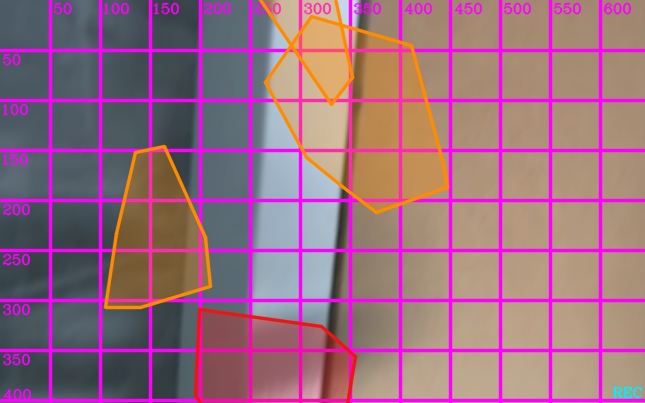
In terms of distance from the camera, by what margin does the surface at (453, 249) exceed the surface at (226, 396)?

2.2 cm

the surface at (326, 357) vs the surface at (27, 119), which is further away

The surface at (326, 357)

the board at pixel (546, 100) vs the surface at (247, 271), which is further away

The board at pixel (546, 100)

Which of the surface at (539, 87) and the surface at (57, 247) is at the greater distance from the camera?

The surface at (539, 87)

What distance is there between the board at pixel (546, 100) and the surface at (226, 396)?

10.7 cm

